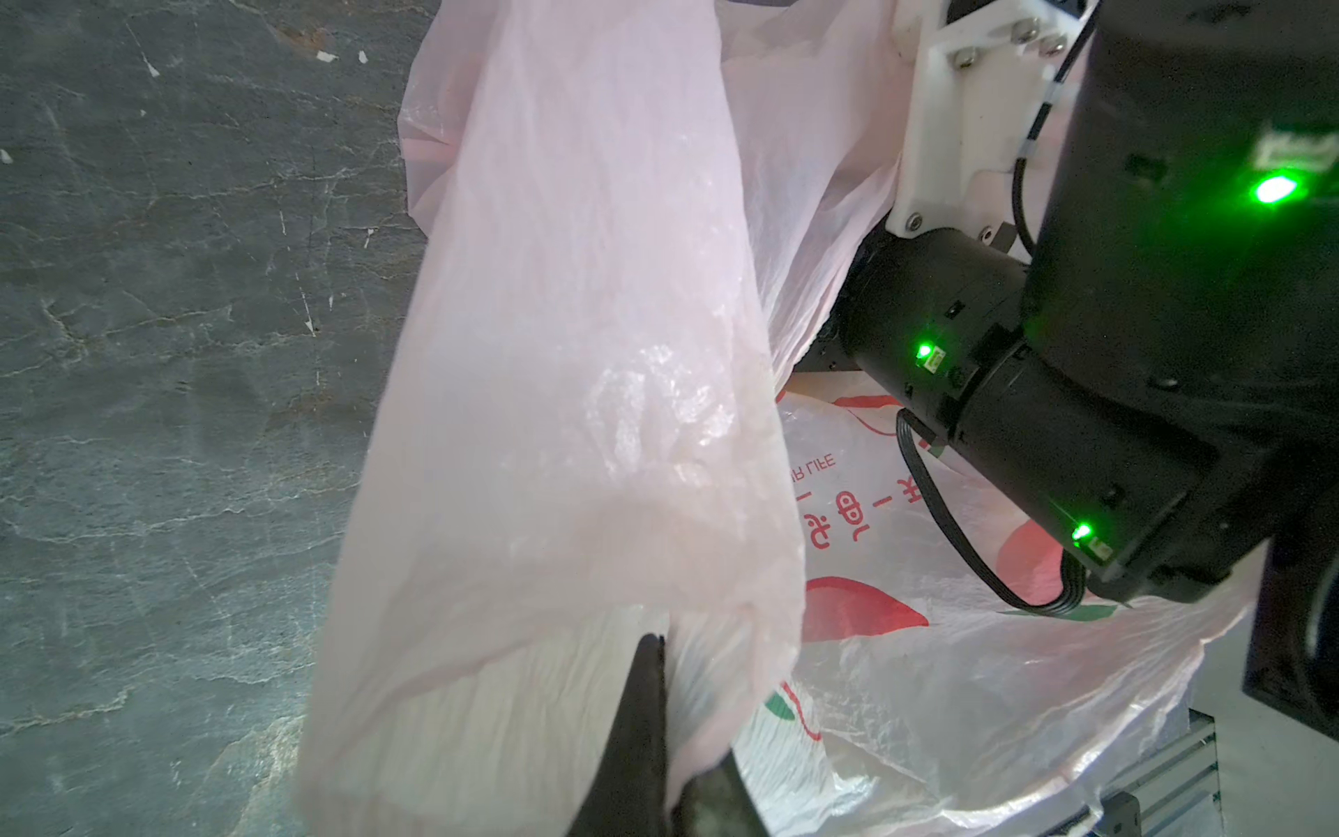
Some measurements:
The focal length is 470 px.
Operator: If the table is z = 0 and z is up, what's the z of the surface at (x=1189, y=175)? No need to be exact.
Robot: 0.21 meters
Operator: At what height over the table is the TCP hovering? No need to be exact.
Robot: 0.15 meters
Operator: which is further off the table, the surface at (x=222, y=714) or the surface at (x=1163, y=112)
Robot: the surface at (x=1163, y=112)
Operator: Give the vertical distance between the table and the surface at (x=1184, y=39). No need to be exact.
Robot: 0.22 meters
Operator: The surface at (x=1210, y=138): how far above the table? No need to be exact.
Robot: 0.22 meters
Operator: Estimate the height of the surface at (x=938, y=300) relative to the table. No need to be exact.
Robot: 0.16 meters
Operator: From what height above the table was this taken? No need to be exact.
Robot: 0.24 meters
